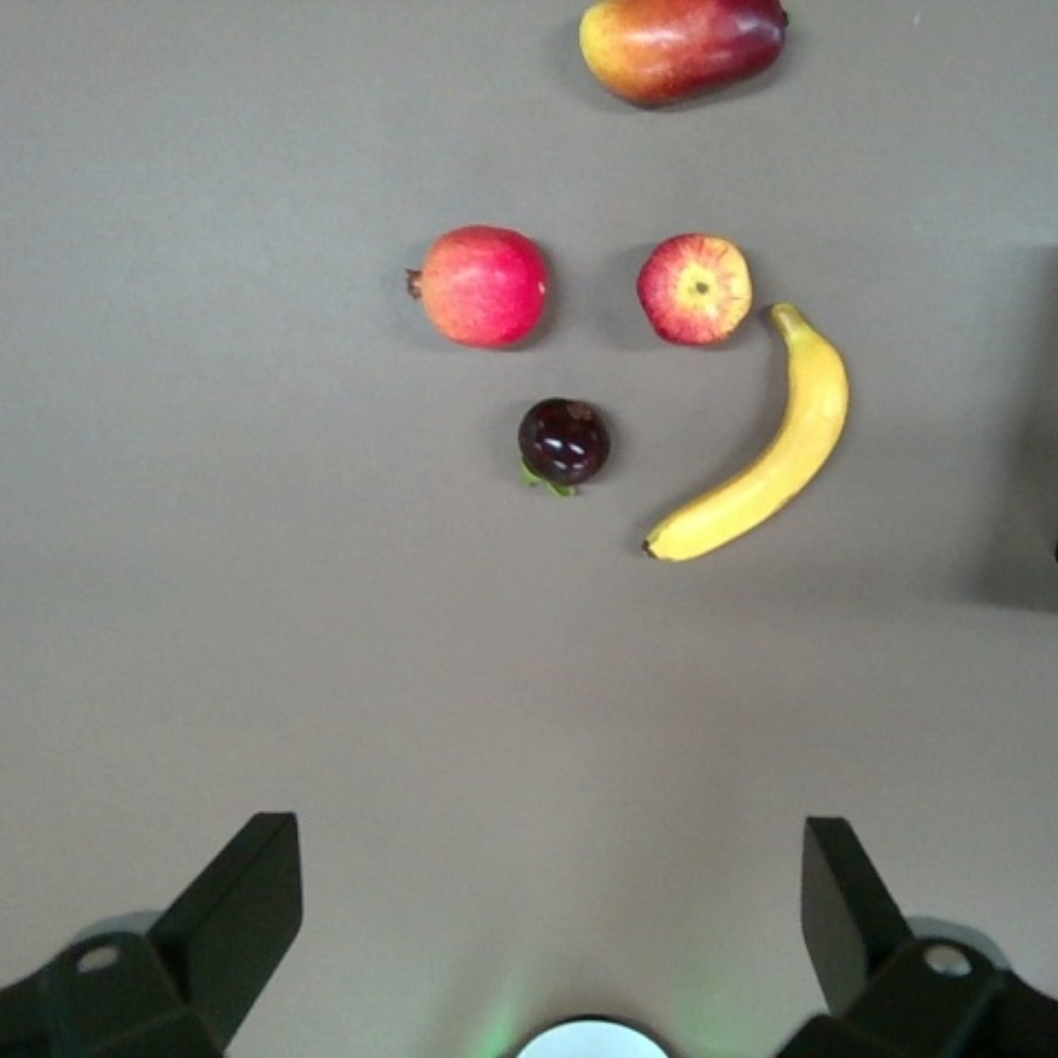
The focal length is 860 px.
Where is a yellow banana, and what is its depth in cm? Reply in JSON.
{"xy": [752, 497], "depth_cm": 57.1}
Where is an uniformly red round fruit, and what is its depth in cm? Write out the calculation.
Position in the image: (481, 276)
Edge pixels: (439, 239), (530, 329)
Apparent span = √((530 − 439)² + (329 − 239)²) = 128 px
Physical span ≈ 7.6 cm
Depth = focal length × physical span / apparent span = 860 × 7.6 / 128 = 51.1 cm
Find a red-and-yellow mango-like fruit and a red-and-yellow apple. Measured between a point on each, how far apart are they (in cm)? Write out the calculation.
Red-and-yellow mango-like fruit: pixel (657, 54), depth ≈ 49.9 cm
Red-and-yellow apple: pixel (693, 281), depth ≈ 51.5 cm
Gap across the image ≈ 13.1 cm
Depth gap = 51.5 − 49.9 = 1.6 cm
Total distance = √(gap across the image² + depth gap²) = √(13.1² + 1.6²) = 13.2 cm
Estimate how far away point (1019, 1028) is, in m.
0.10
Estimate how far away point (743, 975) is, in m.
0.70
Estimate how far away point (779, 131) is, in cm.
55.2
